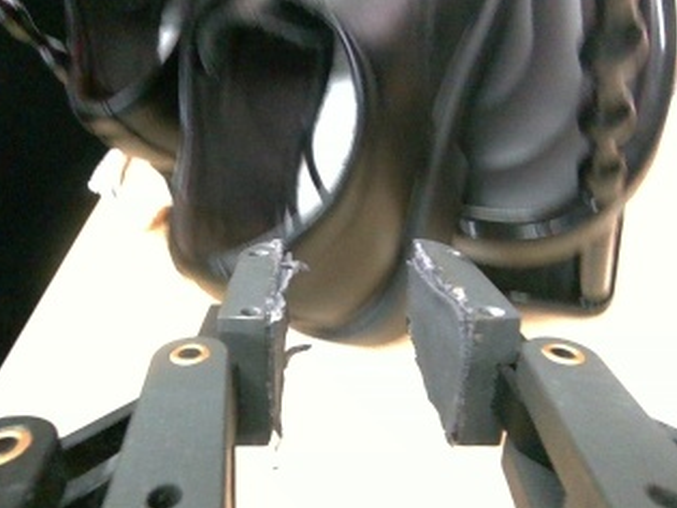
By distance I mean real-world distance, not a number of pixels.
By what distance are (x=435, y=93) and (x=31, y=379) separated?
447 millimetres

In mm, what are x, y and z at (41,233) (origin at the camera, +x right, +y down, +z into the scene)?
(-713, -49, 1077)

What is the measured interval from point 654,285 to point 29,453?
0.297 m

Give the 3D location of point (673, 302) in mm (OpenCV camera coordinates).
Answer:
(176, 26, 256)

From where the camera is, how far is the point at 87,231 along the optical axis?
51.4 cm

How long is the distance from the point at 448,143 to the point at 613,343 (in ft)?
0.498

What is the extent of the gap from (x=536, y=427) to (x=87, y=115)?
228mm

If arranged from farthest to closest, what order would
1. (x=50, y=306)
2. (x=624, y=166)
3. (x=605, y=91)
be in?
(x=50, y=306) → (x=624, y=166) → (x=605, y=91)

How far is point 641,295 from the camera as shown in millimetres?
263

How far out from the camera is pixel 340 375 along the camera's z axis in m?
0.308

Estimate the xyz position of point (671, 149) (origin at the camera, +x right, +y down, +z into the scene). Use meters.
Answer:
(0.205, -0.064, 0.298)

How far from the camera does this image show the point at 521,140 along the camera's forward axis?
0.207m

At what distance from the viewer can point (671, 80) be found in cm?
17.8

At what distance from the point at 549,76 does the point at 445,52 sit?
4.9cm

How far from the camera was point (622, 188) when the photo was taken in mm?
180

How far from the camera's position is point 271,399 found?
3.05 inches

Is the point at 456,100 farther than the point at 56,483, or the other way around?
the point at 456,100

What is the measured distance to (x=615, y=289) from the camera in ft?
0.879

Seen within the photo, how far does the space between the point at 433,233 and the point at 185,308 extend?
0.267 m

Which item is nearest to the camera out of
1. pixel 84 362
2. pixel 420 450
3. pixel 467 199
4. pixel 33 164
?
pixel 467 199

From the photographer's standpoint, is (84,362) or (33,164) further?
(33,164)

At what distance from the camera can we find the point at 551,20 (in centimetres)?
20.0

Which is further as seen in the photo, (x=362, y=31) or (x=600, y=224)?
(x=600, y=224)
